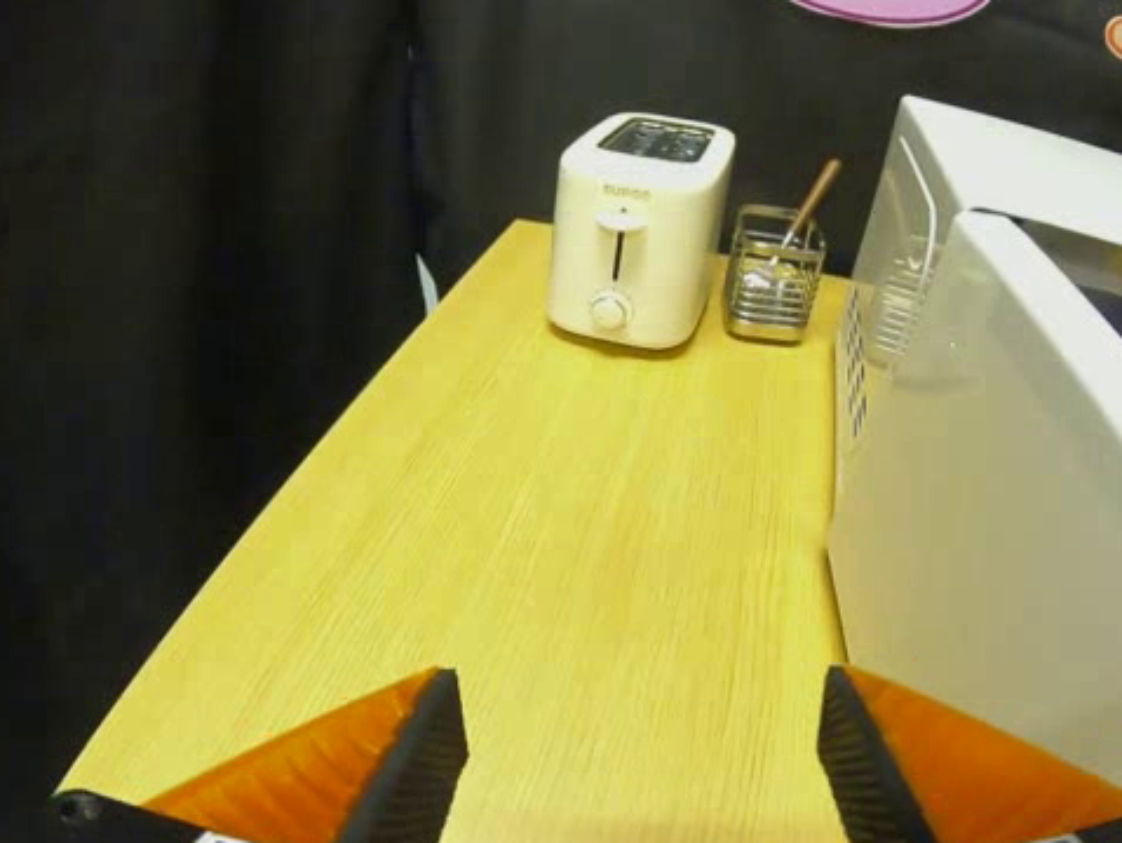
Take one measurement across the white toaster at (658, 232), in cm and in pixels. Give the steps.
Actual size ≈ 12.4 cm
Endpoints: (556, 216), (715, 242)
Size in the image = √((715 − 556)² + (242 − 216)²) = 161 px
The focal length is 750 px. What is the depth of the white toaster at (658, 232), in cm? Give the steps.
Depth = focal length × actual size ÷ size in the image = 750 × 12.4 ÷ 161 = 57.8 cm
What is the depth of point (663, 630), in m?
0.372
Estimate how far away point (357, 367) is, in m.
0.820
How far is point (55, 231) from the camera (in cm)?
39.6
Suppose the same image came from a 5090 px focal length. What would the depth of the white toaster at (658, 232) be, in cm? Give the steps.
Depth = focal length × actual size ÷ size in the image = 5090 × 12.4 ÷ 161 = 392.0 cm
